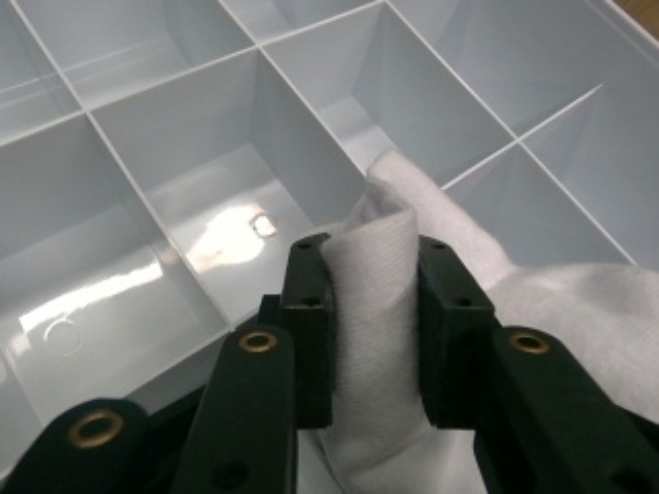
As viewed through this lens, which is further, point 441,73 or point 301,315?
point 441,73

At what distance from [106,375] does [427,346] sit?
18.1 centimetres

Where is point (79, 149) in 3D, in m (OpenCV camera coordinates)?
(-0.112, -0.044, 0.198)

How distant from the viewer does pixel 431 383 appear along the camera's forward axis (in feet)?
0.279

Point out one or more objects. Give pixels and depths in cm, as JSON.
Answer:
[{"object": "white cloth", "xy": [377, 299], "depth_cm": 8.9}, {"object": "tray dividers", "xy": [289, 97], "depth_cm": 22.4}]

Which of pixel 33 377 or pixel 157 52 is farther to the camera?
pixel 157 52

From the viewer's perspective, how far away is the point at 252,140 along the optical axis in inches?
10.94

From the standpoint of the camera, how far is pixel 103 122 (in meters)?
0.195

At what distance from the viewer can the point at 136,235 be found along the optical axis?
24.1 cm

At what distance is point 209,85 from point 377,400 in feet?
0.605

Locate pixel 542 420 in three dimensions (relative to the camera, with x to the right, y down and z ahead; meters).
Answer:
(0.026, 0.022, 0.055)

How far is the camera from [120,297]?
0.227 meters

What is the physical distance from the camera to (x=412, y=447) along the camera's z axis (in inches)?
3.64

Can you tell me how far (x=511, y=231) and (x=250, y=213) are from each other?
15.4 centimetres

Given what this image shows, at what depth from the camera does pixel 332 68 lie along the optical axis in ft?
0.918

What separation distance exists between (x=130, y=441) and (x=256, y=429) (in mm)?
17

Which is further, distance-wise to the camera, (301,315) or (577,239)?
(577,239)

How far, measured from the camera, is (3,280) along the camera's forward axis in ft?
0.712
